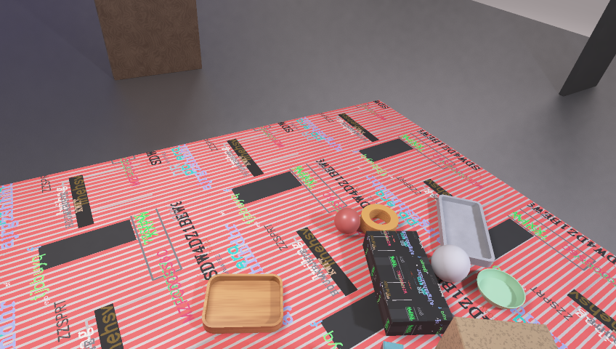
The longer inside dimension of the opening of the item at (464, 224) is 11.8 cm.
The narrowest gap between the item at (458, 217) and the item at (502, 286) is 1.3 cm.
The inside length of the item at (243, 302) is 8.3 cm.
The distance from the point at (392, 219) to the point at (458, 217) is 11.8 cm.
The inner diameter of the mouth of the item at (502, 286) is 5.6 cm.
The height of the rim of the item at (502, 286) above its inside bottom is 1.0 cm.
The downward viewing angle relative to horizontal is 38 degrees.
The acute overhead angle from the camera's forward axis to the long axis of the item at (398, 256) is 9 degrees.
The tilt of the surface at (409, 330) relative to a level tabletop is 90 degrees.
